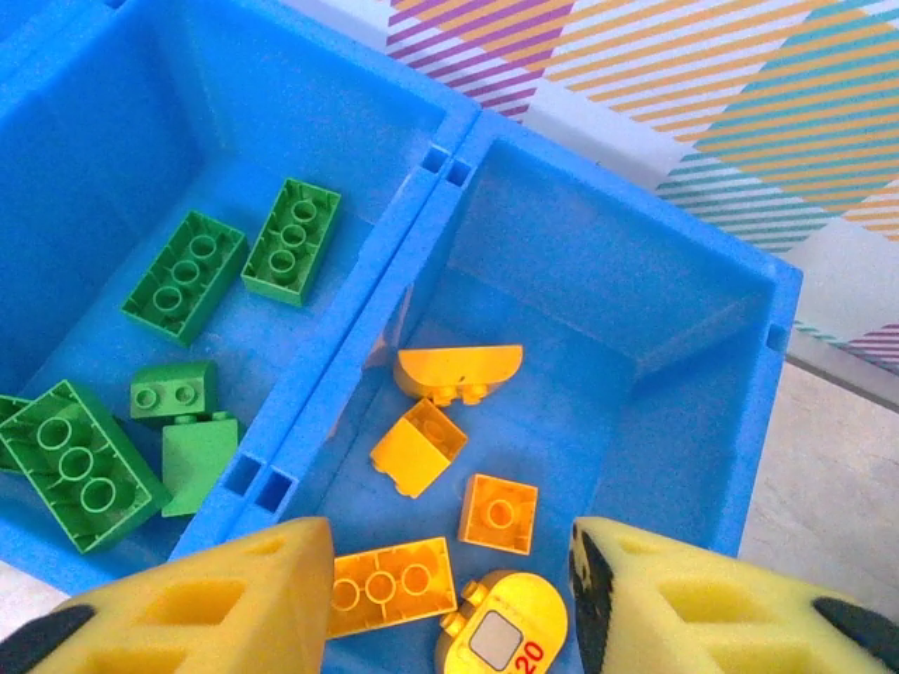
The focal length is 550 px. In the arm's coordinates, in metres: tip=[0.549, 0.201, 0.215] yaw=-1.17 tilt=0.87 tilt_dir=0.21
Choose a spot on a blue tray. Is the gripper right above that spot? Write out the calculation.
Blue tray: at (651, 319)
Spot straight below the gripper: (371, 557)
Gap right in the image ≈ 0.135 m
Gap up in the image ≈ 0.113 m
Image right, in the arm's axes = (cos(yaw), sin(yaw)) = (cos(-1.17), sin(-1.17)) = (0.390, -0.921)
Image up, in the arm's axes = (-sin(yaw), cos(yaw)) = (0.921, 0.390)
Move = gap right × image right + gap up × image up = 0.135 × (0.390, -0.921) + 0.113 × (0.921, 0.390) = (0.157, -0.080) m
Goal = tip + move = (0.549, 0.201) + (0.157, -0.080) = (0.706, 0.121) m
Length of the move = √(0.157² + (-0.080)²) = 0.176 m
Lined up (within 0.02 m)? 0.176 ≥ 0.02, so no
